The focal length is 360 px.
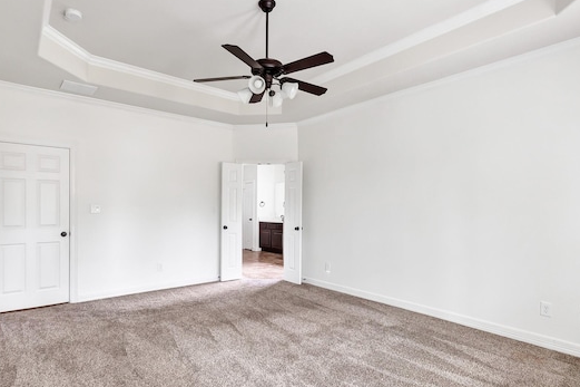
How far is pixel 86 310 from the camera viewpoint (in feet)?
13.5

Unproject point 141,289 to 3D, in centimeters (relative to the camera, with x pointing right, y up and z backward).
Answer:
(-217, -140, -507)

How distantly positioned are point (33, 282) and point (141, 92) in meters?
2.71

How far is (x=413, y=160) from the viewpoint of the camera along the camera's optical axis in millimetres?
4457

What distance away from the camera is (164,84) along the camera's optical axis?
4.73 m

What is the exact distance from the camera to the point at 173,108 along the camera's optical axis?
516cm

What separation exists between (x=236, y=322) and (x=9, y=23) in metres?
3.39

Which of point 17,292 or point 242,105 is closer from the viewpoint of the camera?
point 17,292

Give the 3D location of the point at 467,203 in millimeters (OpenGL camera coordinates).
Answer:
(1907, -113, -3946)

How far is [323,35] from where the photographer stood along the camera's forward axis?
366 cm

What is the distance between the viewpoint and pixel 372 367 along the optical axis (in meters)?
2.85

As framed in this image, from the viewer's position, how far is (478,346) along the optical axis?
3318 millimetres

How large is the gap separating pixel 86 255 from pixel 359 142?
159 inches

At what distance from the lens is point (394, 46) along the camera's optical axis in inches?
154

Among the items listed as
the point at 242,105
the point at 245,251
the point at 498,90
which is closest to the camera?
the point at 498,90

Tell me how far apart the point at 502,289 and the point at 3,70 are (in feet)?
18.5

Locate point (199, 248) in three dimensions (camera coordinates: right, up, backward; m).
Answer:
(-1.49, -0.90, -5.77)

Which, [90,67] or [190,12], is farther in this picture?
[90,67]

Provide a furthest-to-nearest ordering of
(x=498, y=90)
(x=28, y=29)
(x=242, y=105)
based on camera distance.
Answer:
(x=242, y=105) > (x=498, y=90) > (x=28, y=29)

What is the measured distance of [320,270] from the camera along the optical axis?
569 cm

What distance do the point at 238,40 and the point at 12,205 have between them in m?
3.25

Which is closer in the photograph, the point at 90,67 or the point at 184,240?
the point at 90,67

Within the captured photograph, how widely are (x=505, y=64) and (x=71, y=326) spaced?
516cm
